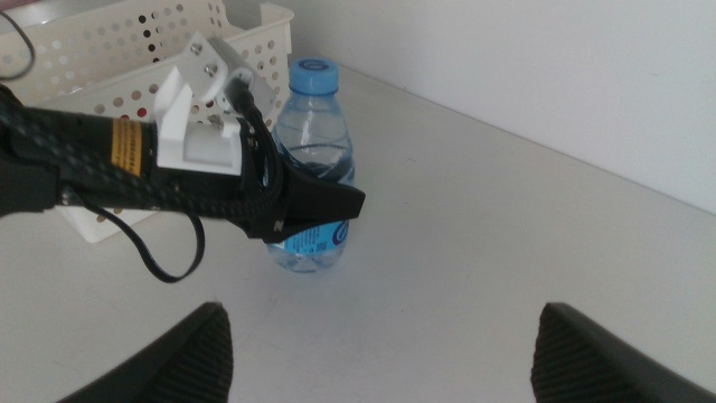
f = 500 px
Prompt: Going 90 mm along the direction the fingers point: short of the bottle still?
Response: Yes

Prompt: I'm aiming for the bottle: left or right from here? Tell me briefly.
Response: The lateral correction needed for the bottle is to the left.

